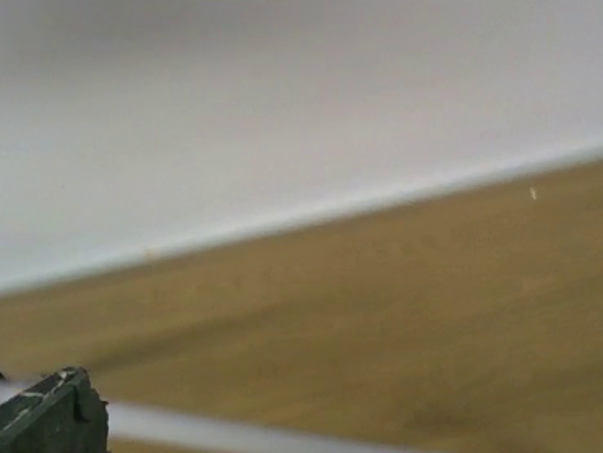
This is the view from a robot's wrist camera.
Operator: What's the camera depth reading for pixel (282, 15)? Measure in inches.
Robot: 21.1
Operator: What's the camera depth reading for pixel (237, 202)? Measure in inches.
Robot: 26.3
Operator: What's the camera depth reading for pixel (193, 176)? Measure in inches.
Robot: 25.6
Operator: What's the camera depth reading for pixel (320, 67)? Measure in inches.
Robot: 22.2
Operator: What's the camera depth reading for pixel (576, 280)? Measure in inches.
Robot: 18.8
Operator: What's the camera depth reading for pixel (545, 34)? Measure in inches.
Robot: 21.0
Operator: How far away from the viewer does pixel (589, 56) sit? Measure in inches.
Robot: 21.5
